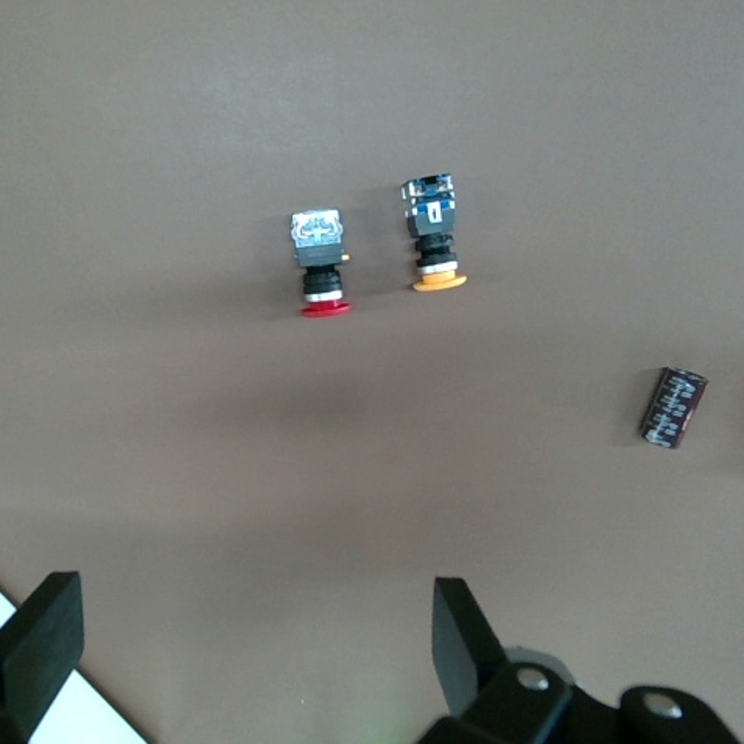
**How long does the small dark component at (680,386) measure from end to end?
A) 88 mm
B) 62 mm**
B)

